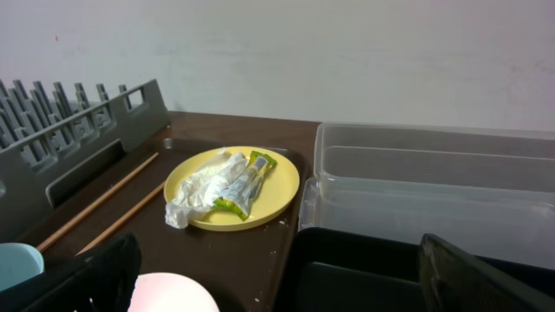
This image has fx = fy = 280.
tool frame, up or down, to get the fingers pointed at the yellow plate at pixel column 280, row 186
Down.

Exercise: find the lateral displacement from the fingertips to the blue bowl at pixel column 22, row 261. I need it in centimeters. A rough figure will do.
Left: 23 centimeters.

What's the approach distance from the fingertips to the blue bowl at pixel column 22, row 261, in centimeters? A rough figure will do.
12 centimeters.

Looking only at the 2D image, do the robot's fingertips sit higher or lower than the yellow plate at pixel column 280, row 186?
Lower.

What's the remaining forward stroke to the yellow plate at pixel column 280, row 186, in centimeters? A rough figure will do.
27 centimeters.

